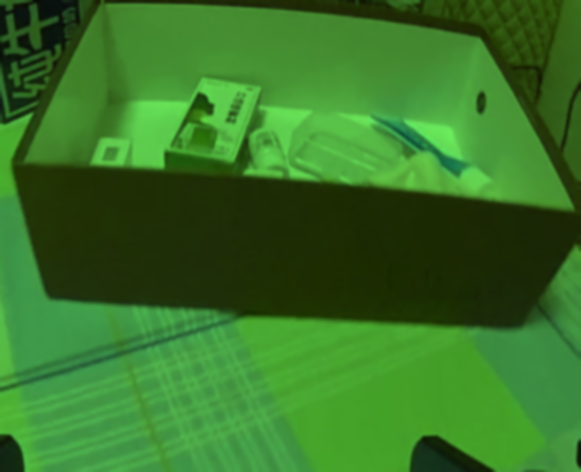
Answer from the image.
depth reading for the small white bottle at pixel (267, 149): 19 inches
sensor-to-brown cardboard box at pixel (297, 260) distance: 14 inches
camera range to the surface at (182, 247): 13 inches
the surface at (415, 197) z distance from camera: 12 inches
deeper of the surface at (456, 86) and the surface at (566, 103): the surface at (566, 103)
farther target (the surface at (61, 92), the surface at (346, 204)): the surface at (61, 92)
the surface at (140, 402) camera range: 13 inches
